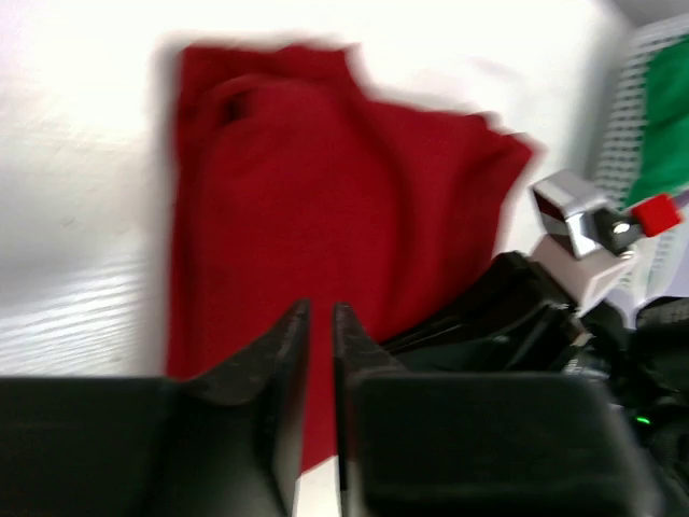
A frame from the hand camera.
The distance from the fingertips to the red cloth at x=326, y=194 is 8.5cm.
